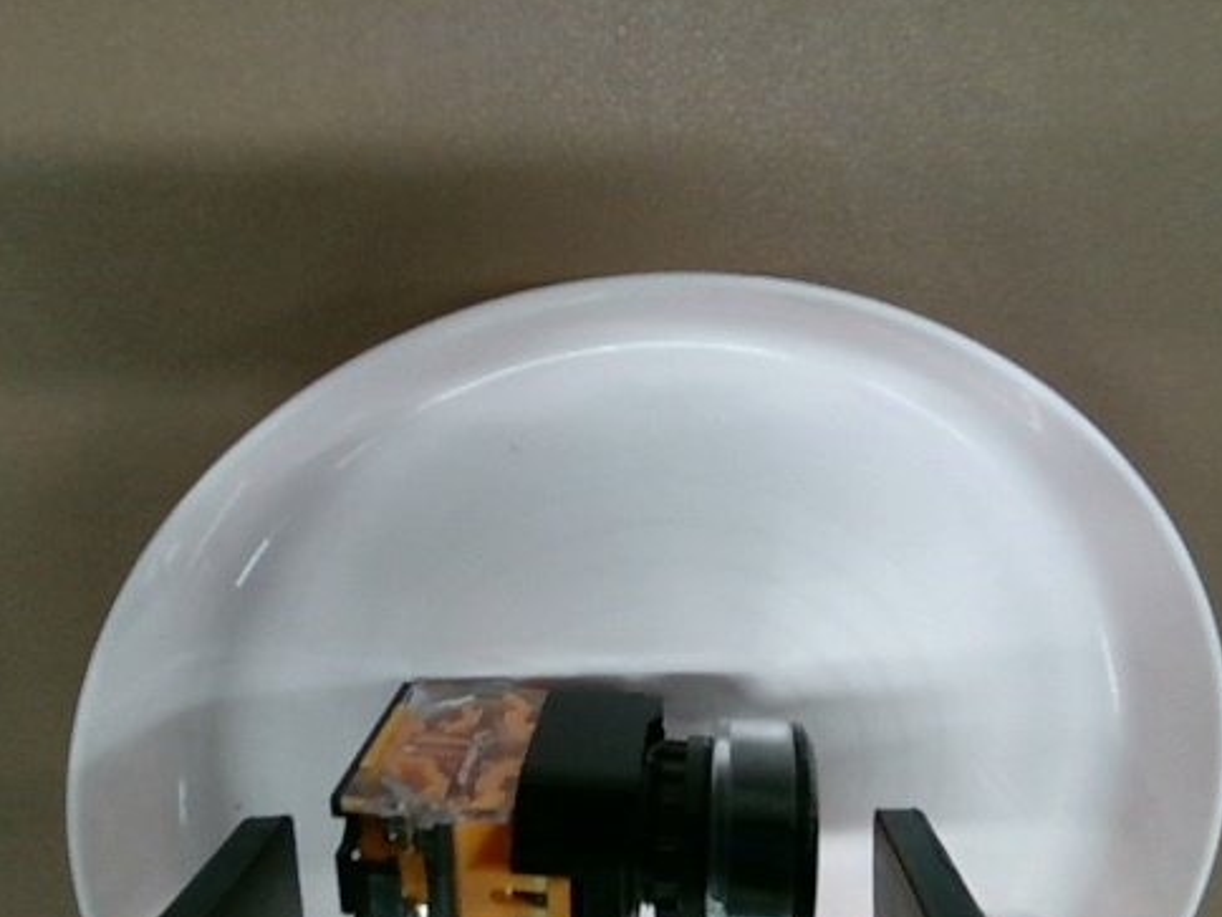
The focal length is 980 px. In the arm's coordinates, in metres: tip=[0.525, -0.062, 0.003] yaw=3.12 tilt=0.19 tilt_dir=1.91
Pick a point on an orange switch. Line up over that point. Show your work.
Orange switch: pixel (571, 824)
Spot straight below the gripper: (585, 829)
Gap right in the picture ≈ -0.001 m
Gap up in the picture ≈ 0.021 m
Picture right, in the arm's axes = (cos(yaw), sin(yaw)) = (cos(3.12), sin(3.12)) = (-1.000, 0.022)
Picture up, in the arm's axes = (-sin(yaw), cos(yaw)) = (-0.022, -1.000)
Move = gap right × picture right + gap up × picture up = -0.001 × (-1.000, 0.022) + 0.021 × (-0.022, -1.000) = (0.001, -0.021) m
New position = tip + move = (0.525, -0.062) + (0.001, -0.021) = (0.526, -0.083) m
Distance to move = √(0.001² + (-0.021)²) = 0.021 m
Already lined up (within 0.02 m)? 0.021 ≥ 0.02, so no
